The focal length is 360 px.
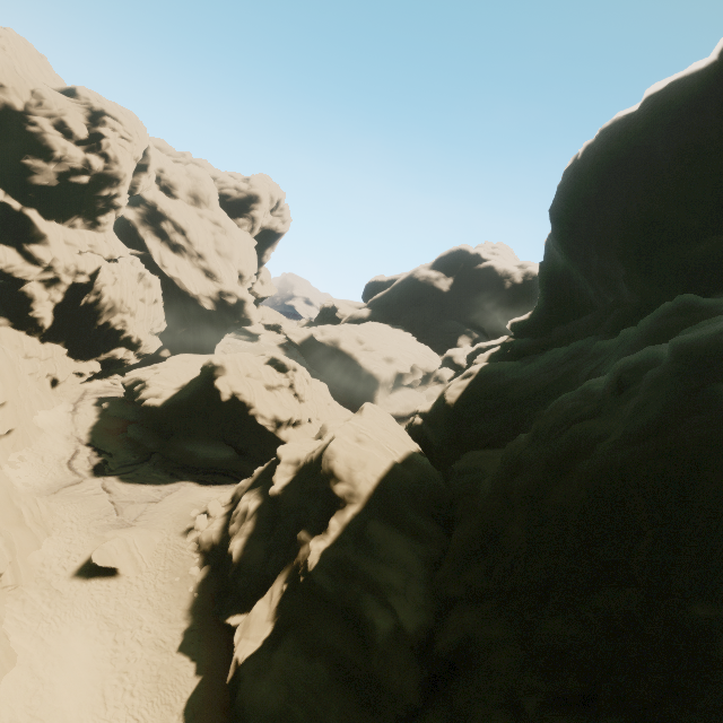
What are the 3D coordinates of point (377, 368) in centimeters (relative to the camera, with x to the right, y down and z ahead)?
(326, 146, 7188)

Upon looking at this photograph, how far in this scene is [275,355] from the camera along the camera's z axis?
44719mm

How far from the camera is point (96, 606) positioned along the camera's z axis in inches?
840

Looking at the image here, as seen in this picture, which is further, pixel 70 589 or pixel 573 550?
pixel 70 589

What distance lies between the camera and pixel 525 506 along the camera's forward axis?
54.1 ft

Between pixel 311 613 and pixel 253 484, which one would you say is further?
pixel 253 484

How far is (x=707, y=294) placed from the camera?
77.5 feet

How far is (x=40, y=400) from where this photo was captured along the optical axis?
3962 cm

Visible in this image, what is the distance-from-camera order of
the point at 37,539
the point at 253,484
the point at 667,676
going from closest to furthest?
the point at 667,676, the point at 37,539, the point at 253,484

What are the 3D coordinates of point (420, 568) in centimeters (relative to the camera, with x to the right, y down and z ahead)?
(336, 1173, 2045)

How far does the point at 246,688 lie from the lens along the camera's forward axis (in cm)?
1587

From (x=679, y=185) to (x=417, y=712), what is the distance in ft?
118

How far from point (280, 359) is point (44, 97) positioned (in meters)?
45.8

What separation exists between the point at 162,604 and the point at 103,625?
2989 millimetres

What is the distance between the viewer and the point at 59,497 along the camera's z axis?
94.0 feet

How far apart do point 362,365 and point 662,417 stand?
210 ft

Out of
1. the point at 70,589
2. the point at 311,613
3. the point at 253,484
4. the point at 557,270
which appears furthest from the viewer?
the point at 557,270

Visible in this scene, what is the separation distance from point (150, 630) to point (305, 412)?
83.4 feet

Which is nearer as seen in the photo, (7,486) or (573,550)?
(573,550)

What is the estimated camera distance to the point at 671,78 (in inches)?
1095

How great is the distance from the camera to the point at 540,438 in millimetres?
17094

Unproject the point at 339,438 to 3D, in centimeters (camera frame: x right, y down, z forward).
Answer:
(-163, 572, 2673)

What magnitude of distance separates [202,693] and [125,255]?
5482 centimetres
